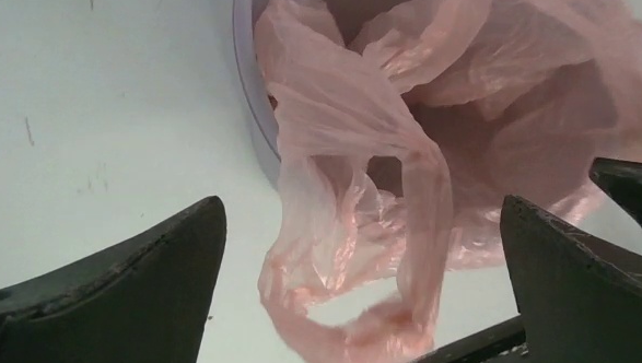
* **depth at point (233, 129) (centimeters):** 49
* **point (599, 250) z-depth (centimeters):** 9
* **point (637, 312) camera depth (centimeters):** 7
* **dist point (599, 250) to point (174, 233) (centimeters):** 10
